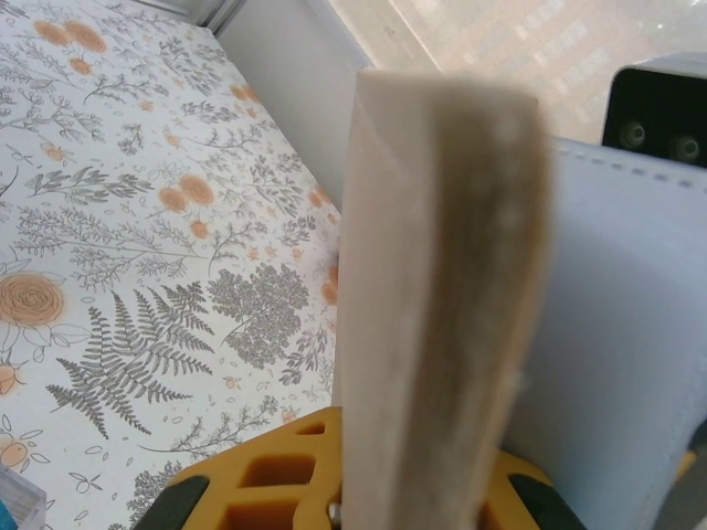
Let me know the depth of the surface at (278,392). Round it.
It's roughly 0.41 meters from the lens.
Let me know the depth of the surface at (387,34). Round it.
It's roughly 0.70 meters from the lens.
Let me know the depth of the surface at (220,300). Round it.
It's roughly 0.41 meters from the lens.
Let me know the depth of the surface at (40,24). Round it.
It's roughly 0.42 meters from the lens.
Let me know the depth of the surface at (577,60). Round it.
It's roughly 0.62 meters from the lens.
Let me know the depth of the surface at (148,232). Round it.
It's roughly 0.39 meters from the lens.
